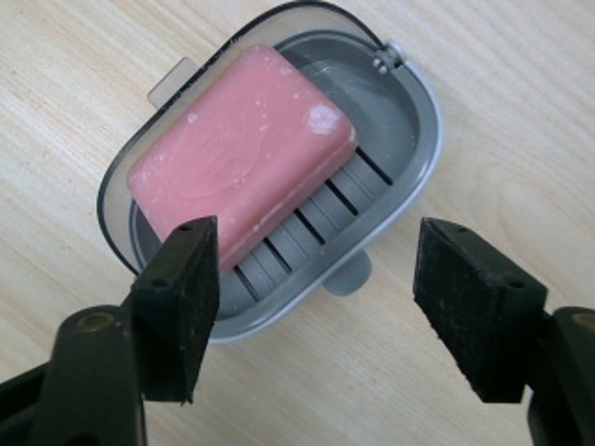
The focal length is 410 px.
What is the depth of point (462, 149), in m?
0.193
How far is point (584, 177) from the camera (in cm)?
19.3
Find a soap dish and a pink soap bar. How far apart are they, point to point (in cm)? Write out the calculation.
Soap dish: at (309, 255), depth ≈ 16.6 cm
Pink soap bar: at (259, 144), depth ≈ 15.8 cm
Difference across the image ≈ 4.9 cm
Depth difference = 16.6 − 15.8 = 0.8 cm
Distance = √(difference across the image² + depth difference²) = √(4.9² + 0.8²) = 5.0 cm
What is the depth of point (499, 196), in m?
0.196
